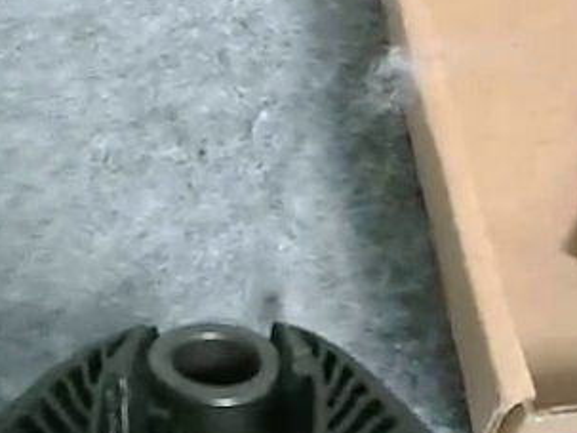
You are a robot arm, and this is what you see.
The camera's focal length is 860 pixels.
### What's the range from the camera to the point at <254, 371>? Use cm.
12.6

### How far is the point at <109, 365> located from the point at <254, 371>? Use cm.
2.2

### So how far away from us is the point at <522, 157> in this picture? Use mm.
208

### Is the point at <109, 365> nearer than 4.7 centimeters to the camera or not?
No

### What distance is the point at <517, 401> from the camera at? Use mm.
145

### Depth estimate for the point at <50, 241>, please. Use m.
0.209

